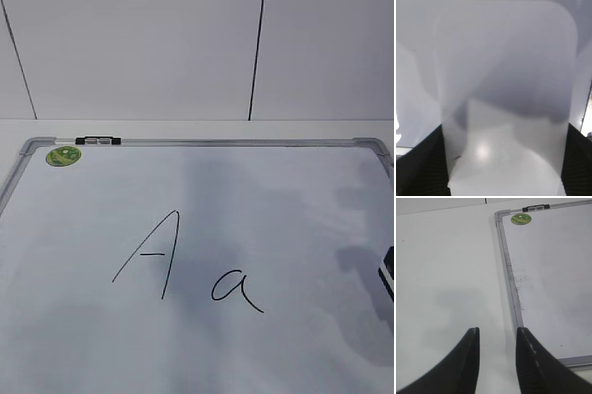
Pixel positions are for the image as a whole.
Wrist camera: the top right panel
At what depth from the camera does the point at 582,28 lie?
143mm

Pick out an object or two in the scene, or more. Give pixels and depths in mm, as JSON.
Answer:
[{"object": "eraser", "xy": [506, 77], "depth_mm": 87}]

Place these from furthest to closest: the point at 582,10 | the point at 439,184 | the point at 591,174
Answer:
the point at 582,10 → the point at 439,184 → the point at 591,174

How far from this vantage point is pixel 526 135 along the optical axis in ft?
0.319

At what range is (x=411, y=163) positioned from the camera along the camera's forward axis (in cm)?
7.9

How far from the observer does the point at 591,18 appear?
139 mm

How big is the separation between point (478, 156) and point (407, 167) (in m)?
0.035

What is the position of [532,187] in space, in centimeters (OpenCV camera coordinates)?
(2.1, 4.8, 11.0)

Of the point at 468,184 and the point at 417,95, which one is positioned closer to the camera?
the point at 468,184

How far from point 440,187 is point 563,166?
0.061 meters

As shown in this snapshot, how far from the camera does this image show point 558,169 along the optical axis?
10.7cm

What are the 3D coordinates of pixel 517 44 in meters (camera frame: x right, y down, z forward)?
(0.010, -0.023, 0.083)

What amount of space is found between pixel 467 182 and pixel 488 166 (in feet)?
0.049

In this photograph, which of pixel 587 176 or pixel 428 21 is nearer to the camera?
pixel 587 176

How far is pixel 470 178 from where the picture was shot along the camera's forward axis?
10.8 centimetres

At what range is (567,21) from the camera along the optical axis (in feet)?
0.464

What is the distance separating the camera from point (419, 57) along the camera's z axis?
0.165 meters

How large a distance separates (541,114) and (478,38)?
4.5 centimetres
